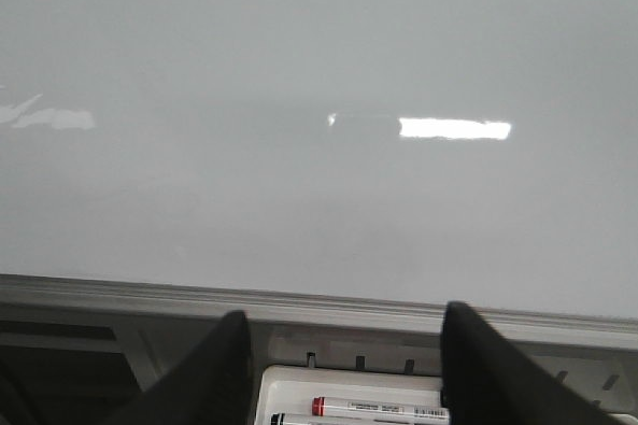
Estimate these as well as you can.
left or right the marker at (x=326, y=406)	left
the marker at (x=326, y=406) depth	41.9 cm
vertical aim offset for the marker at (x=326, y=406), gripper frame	down 22.9 cm
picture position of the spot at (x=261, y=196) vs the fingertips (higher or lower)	higher
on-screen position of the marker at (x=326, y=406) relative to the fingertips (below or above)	below
